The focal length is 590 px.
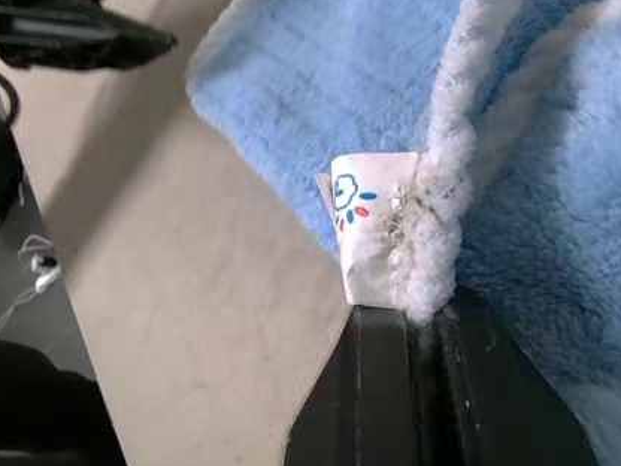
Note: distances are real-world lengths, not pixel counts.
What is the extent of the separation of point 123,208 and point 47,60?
70 mm

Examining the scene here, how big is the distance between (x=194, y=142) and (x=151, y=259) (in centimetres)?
5.2

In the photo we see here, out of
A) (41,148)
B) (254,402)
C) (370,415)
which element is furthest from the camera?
(41,148)

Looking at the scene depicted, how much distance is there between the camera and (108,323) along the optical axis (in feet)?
0.85

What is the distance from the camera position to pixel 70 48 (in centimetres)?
22.7

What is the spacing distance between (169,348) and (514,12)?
0.18 m

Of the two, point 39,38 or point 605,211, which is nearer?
point 605,211

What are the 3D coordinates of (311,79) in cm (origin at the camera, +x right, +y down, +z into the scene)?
(0.0, -4.2, 16.6)

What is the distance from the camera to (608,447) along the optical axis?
0.07m

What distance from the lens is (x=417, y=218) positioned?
82mm

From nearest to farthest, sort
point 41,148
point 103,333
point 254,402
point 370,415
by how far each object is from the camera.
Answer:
point 370,415 < point 254,402 < point 103,333 < point 41,148

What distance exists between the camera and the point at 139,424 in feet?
0.74

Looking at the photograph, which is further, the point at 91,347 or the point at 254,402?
the point at 91,347

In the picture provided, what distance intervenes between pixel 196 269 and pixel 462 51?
0.16 metres

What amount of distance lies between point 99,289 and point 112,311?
1.8cm

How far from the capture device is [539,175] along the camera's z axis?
0.09 meters

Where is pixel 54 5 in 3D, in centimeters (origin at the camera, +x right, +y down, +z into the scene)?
(-9.2, -8.2, 22.3)

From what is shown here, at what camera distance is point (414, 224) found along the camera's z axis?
82 millimetres

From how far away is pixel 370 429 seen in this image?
6.1cm

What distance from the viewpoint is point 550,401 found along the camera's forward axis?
0.06 meters

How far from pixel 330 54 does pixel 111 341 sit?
0.530ft

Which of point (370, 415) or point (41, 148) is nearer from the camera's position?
point (370, 415)

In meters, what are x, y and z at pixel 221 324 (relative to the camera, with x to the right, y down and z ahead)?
(-0.031, 0.032, 0.208)
